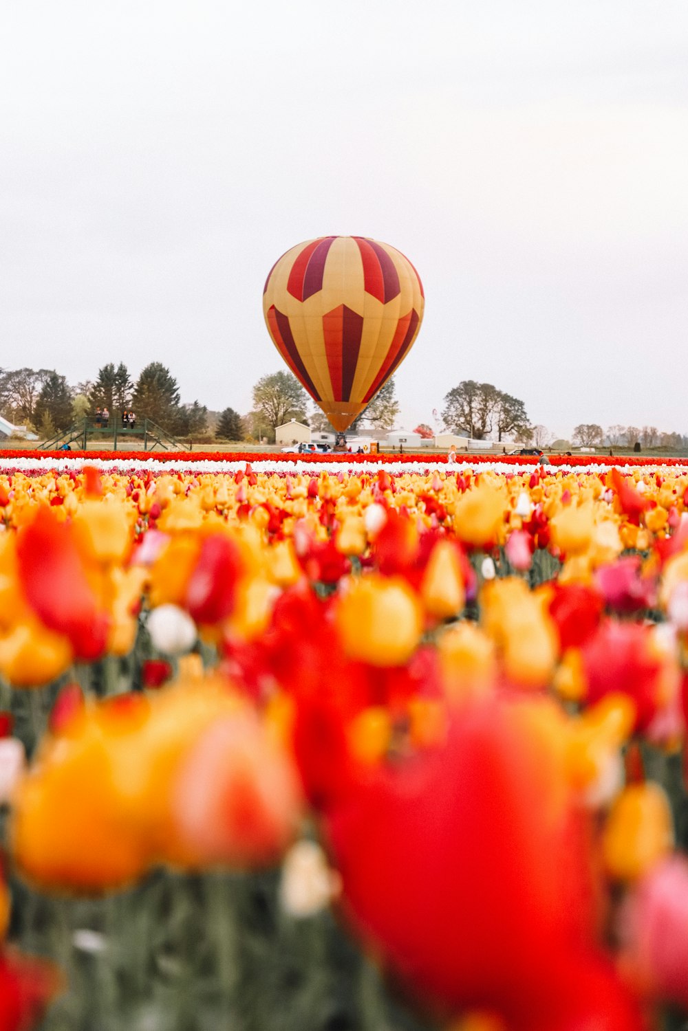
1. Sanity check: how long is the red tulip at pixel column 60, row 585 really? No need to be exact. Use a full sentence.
Judging from the image, the red tulip at pixel column 60, row 585 is about 8 cm long.
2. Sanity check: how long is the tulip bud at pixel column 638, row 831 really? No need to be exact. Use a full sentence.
Judging from the image, the tulip bud at pixel column 638, row 831 is about 5 cm long.
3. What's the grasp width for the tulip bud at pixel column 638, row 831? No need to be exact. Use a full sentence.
The tulip bud at pixel column 638, row 831 is approximately 4 cm in width.
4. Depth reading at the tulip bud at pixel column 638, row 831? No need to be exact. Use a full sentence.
The distance between the lens and the tulip bud at pixel column 638, row 831 is 75 cm.
